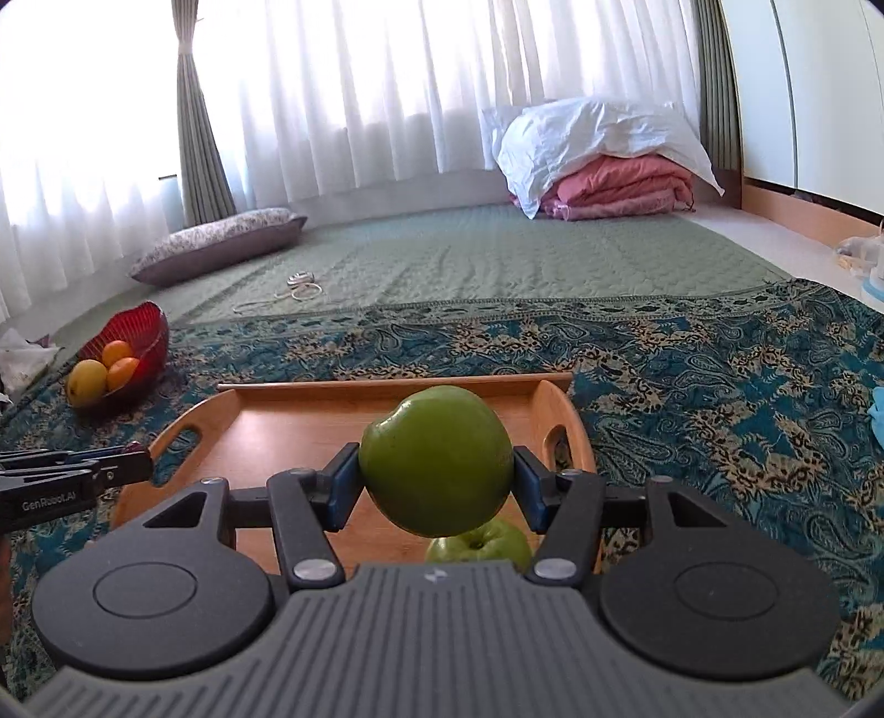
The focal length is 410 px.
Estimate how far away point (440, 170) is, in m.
1.523
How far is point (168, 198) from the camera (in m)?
1.422
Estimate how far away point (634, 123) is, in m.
1.070
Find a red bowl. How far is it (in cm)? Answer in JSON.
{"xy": [142, 325], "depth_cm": 55.3}
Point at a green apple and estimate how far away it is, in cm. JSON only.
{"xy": [434, 462], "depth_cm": 11.0}
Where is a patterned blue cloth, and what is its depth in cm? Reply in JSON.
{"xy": [744, 395], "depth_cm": 30.6}
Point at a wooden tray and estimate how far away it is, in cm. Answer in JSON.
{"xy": [256, 432], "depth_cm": 37.0}
